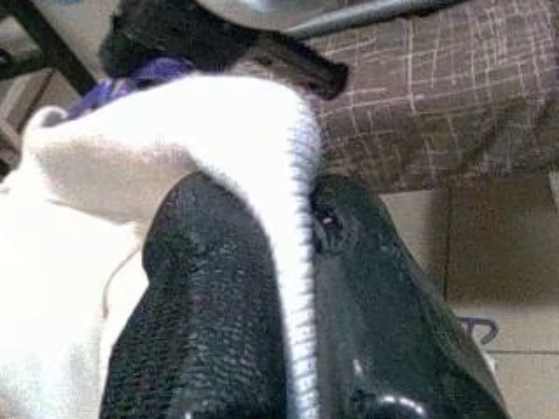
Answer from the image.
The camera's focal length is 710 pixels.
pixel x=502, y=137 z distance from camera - 0.69m
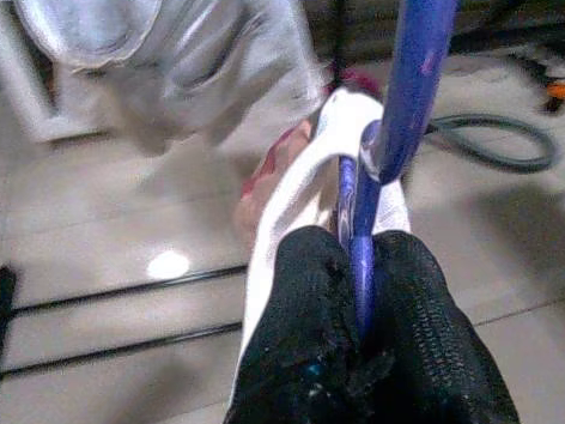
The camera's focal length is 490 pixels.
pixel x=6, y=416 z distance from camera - 0.83m
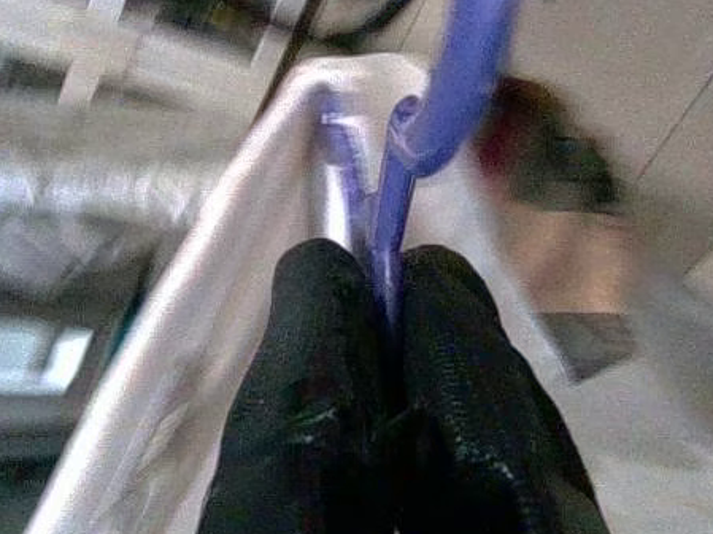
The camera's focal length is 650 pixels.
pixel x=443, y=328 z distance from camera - 0.07m
